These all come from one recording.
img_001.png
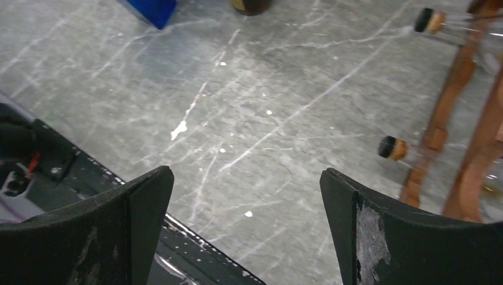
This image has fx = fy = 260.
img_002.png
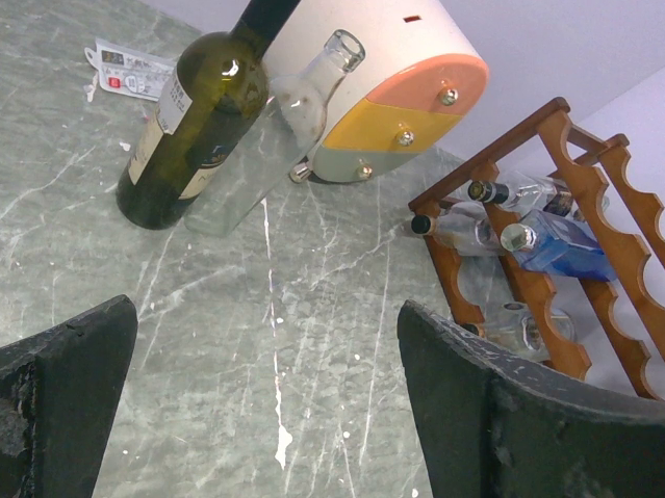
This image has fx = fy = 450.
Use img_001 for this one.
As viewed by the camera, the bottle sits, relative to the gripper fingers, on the right.
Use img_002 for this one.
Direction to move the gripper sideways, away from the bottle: right.
